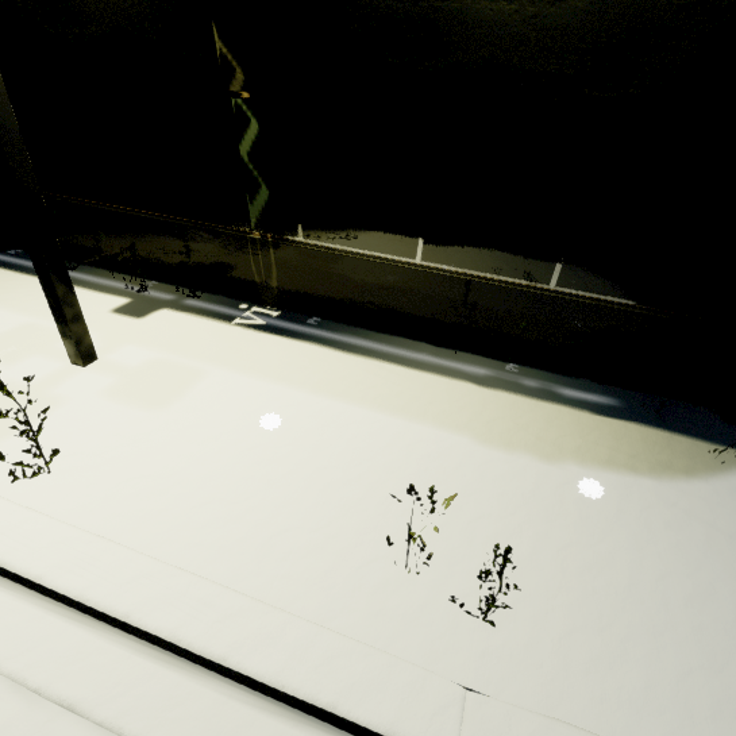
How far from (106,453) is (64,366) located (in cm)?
153

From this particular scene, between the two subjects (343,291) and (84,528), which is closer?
(84,528)

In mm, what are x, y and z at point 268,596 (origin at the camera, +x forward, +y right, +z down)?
(2601, -613, 1405)

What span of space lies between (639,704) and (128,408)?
431 centimetres

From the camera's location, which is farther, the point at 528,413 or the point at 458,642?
the point at 528,413

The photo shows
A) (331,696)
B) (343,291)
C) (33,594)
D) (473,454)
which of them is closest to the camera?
(331,696)

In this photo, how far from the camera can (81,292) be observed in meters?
5.92

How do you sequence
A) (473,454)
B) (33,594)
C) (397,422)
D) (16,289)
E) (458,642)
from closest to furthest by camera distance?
1. (458,642)
2. (33,594)
3. (473,454)
4. (397,422)
5. (16,289)

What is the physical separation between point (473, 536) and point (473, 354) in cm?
264

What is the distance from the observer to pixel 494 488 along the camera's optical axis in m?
3.46

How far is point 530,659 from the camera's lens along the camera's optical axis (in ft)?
7.84

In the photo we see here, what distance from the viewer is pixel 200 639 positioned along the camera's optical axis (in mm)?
2340

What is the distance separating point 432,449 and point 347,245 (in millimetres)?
2755

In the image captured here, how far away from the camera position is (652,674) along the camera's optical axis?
236cm

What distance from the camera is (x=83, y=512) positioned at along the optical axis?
3.02m

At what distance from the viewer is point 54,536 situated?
281 centimetres

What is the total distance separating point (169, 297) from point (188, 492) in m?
3.57

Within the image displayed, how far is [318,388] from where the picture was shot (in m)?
4.44

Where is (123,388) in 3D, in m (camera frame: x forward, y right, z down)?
(4.23, -2.38, 0.20)

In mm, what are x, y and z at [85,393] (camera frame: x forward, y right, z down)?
(4118, -2667, 249)

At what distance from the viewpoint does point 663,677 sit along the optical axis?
235cm

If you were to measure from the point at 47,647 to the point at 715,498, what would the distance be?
4.90m

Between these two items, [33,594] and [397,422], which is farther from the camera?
[397,422]
